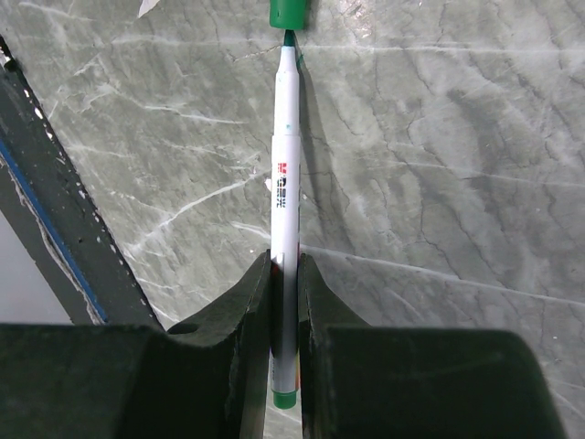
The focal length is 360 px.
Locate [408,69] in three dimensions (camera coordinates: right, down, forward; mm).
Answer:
(33, -45, 109)

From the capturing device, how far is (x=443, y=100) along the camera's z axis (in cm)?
10.8

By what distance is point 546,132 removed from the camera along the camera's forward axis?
100 millimetres

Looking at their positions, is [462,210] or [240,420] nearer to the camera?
[240,420]

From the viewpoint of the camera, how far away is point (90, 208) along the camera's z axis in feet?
0.737

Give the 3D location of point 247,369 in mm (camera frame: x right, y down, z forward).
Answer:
(-11, 32, 76)

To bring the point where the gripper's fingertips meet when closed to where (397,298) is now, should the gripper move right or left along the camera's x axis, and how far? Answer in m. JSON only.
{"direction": "right", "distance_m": 0.045}

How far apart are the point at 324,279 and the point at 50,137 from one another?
0.185m

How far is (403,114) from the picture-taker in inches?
4.54

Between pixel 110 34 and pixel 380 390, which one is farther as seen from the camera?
pixel 110 34

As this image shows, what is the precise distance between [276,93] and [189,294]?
14.0 centimetres

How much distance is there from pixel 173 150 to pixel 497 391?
16.6 cm

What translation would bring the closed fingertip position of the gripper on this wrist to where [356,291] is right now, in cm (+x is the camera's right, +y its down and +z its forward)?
(3.0, 1.3, 0.5)

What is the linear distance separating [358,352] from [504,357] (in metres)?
0.013

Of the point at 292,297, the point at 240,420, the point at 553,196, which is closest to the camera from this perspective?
the point at 240,420

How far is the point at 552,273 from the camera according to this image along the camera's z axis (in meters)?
0.114

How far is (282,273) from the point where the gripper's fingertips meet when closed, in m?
0.023

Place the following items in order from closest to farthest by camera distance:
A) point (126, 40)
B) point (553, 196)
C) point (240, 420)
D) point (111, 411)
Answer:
point (111, 411) < point (240, 420) < point (553, 196) < point (126, 40)

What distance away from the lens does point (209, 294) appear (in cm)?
20.4

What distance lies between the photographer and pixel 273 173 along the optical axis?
0.125m

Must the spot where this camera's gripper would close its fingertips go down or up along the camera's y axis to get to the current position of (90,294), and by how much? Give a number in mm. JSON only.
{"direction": "down", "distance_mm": 40}

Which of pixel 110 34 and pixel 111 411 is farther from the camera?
pixel 110 34

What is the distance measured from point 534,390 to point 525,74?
0.309 ft

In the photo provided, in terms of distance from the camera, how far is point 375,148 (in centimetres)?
12.4

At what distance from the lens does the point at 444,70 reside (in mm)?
105

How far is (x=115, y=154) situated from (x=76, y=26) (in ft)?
0.200

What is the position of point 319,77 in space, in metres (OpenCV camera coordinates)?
(0.007, -0.048, 0.123)
